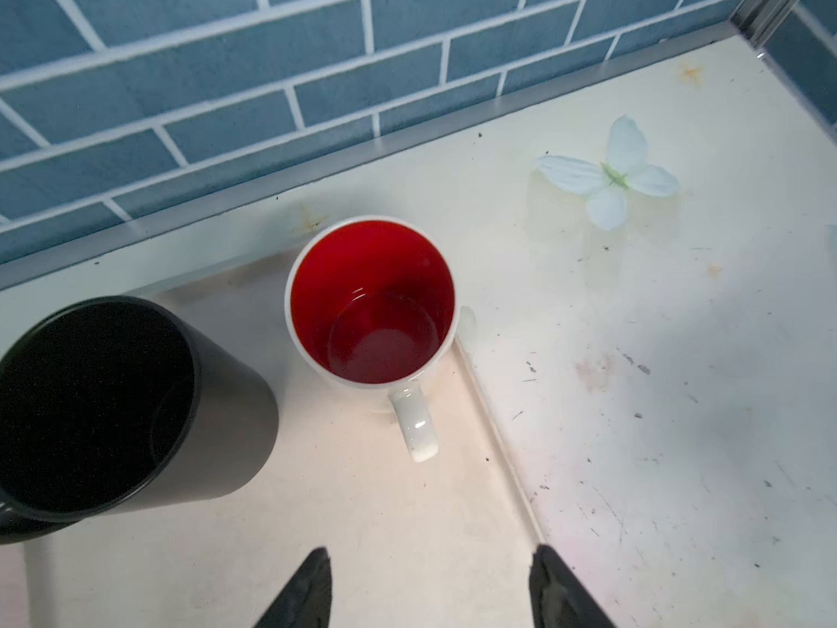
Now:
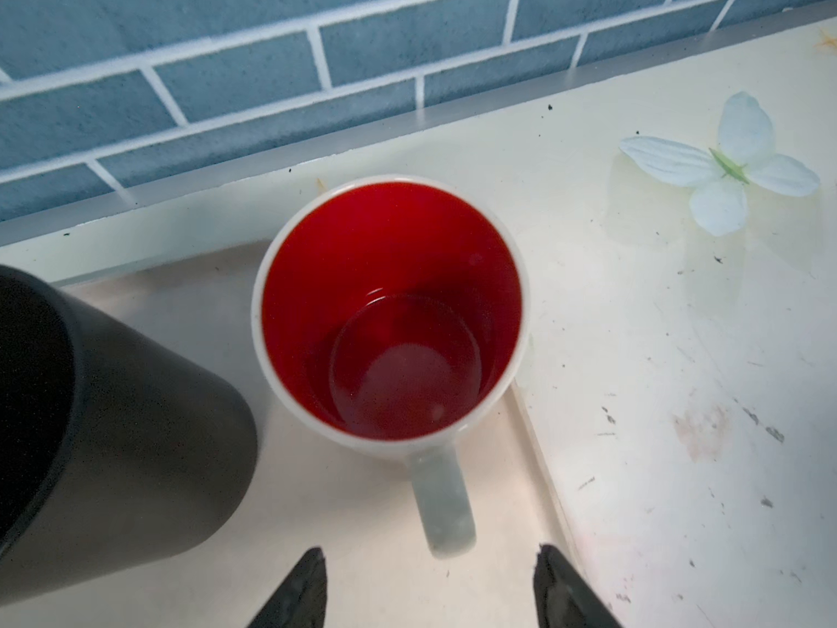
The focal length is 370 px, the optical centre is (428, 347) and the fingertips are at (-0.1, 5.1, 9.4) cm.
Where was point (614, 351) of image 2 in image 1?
[534, 321]
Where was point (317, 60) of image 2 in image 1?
[293, 109]
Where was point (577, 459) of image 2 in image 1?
[510, 399]
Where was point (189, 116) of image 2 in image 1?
[189, 158]
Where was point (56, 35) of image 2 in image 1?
[89, 110]
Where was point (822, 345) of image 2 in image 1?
[676, 305]
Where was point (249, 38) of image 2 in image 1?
[239, 98]
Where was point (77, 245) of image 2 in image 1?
[107, 271]
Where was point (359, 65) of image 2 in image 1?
[326, 109]
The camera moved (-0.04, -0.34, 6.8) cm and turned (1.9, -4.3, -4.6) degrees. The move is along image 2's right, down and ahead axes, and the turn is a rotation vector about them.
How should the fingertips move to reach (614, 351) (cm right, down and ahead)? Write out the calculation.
In image 1: (534, 321)
Lens distortion: small
Without the rotation = (534, 321) rotated by (-1.9, 4.3, 4.6) degrees = (566, 343)
Disparity in x = 566 - 614 = -48 px
Pixels from centre = 566 - 428 = 138 px
Depth = (focal length · move right - pixels from centre · move ahead) / disparity = (370 · (-0.04) - 138 · 6.8) / (-48) = (-14.8 - 938.4) / (-48) = -953.2 / (-48) = 19.9 cm
Right of the camera = (x - centre x) · depth / focal length = (614 - 428) · 19.9 / 370 = 10.0 cm
Down from the camera = (y - centre y) · depth / focal length = (351 - 347) · 19.9 / 370 = 0.2 cm
From the fingertips = (right, down, depth) - fingertips = (10.0, 0.2, 19.9) - (-0.1, 5.1, 9.4) = (10.1, -4.9, 10.5) cm
Between the fingers? no
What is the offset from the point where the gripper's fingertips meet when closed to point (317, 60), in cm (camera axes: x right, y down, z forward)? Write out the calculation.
In image 1: (293, 109)
Lens distortion: small
Without the rotation = (293, 109) rotated by (-1.9, 4.3, 4.6) degrees = (344, 122)
Disparity in y = 122 - 60 = 62 px
Pixels from centre = 122 - 347 = -225 px
Depth = (focal length · move down - pixels from centre · move ahead) / disparity = (370 · (-0.34) - (-225) · 6.8) / 62 = (-125.8 - (-1530)) / 62 = 1404.2 / 62 = 22.6 cm
Right of the camera ≈ -6.8 cm
Down from the camera ≈ -16.5 cm
From the fingertips = (right, down, depth) - fingertips = (-6.8, -16.5, 22.6) - (-0.1, 5.1, 9.4) = (-6.7, -21.6, 13.2) cm
Between the fingers? no
